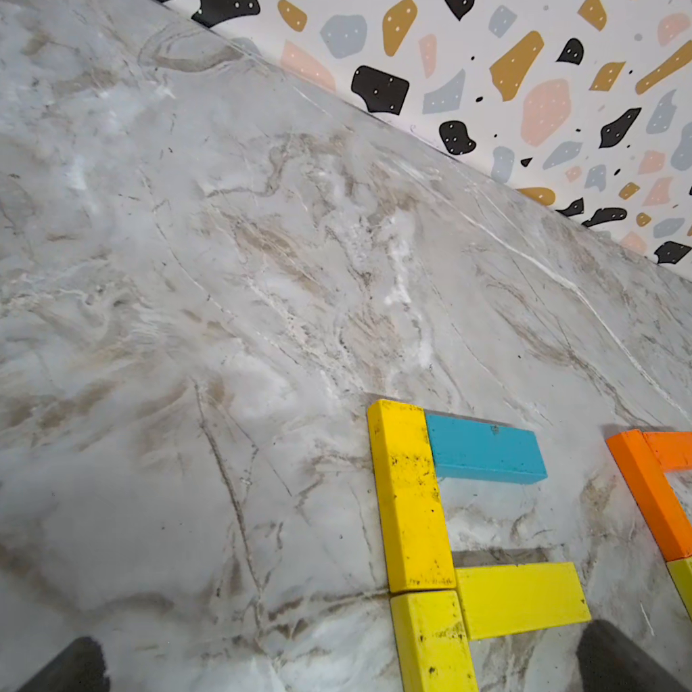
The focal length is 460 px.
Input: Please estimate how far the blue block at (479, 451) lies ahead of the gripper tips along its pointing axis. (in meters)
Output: Roughly 0.158 m.
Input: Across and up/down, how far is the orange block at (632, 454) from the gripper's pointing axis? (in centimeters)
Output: 22.9 cm right, 10.1 cm down.
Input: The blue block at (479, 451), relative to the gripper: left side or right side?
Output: Right.
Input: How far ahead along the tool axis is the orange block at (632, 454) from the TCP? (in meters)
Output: Roughly 0.223 m.
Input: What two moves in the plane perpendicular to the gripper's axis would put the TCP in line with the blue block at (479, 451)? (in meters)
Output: 0.088 m right, 0.056 m down.
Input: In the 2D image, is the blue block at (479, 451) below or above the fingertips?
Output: Above.
